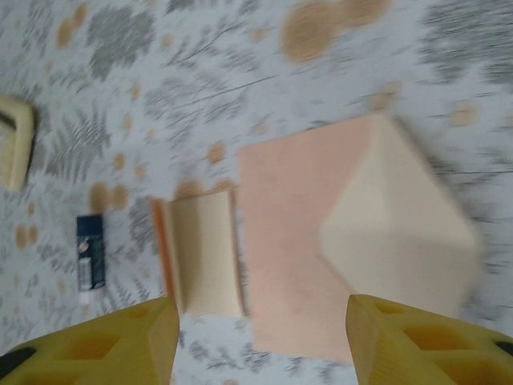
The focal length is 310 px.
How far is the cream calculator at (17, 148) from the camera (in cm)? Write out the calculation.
Physical size ~ 13.4 cm
Edge pixels: (17, 99), (17, 190)
Apparent size = 190 - 99 = 91 px
Depth = focal length * physical size / apparent size = 310 * 13.4 / 91 = 45.6 cm
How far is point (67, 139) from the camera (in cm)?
40.8
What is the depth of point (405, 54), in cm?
19.3
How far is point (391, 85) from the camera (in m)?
0.197
